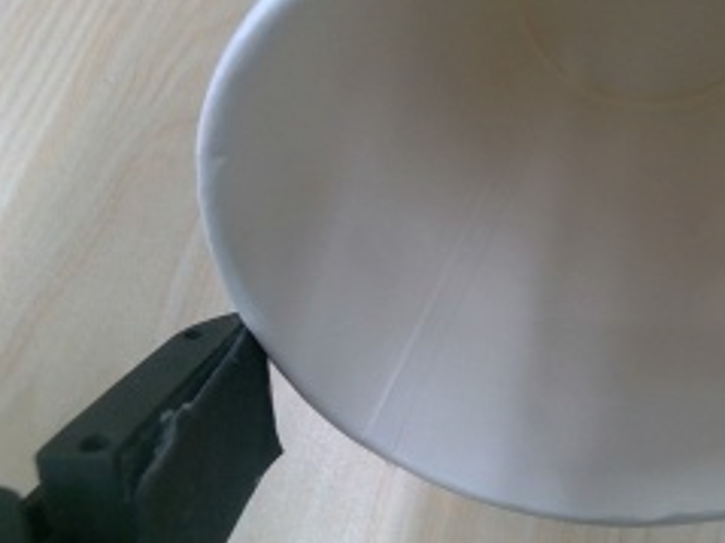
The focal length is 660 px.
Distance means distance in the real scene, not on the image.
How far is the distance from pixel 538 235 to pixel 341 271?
0.100ft

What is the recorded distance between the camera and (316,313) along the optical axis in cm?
9.0

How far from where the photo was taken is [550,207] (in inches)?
3.86

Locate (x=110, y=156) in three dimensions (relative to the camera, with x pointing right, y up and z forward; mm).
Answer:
(-81, 38, 235)

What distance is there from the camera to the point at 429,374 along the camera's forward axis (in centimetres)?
9.5

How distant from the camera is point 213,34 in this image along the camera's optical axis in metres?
0.25

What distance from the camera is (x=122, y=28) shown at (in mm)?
253

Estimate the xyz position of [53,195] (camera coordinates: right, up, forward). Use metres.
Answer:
(-0.098, 0.024, 0.232)

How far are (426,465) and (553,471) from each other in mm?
18

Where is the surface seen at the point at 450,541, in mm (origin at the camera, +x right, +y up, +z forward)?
(24, -74, 177)

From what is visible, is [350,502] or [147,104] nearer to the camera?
[350,502]

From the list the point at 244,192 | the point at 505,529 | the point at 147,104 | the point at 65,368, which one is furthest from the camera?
the point at 147,104

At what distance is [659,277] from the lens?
0.297 feet

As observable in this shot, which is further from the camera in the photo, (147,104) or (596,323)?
(147,104)

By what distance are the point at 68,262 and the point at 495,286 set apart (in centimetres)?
16.7

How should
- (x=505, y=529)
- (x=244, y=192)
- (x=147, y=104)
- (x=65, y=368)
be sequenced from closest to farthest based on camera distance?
(x=244, y=192) < (x=505, y=529) < (x=65, y=368) < (x=147, y=104)

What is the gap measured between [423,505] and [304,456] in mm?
36

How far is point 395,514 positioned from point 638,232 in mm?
119

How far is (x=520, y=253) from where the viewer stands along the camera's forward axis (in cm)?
9.8

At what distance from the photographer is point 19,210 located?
23.1cm

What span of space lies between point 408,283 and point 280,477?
0.372ft

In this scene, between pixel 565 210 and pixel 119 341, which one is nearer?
pixel 565 210

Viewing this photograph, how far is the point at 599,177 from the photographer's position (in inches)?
3.80
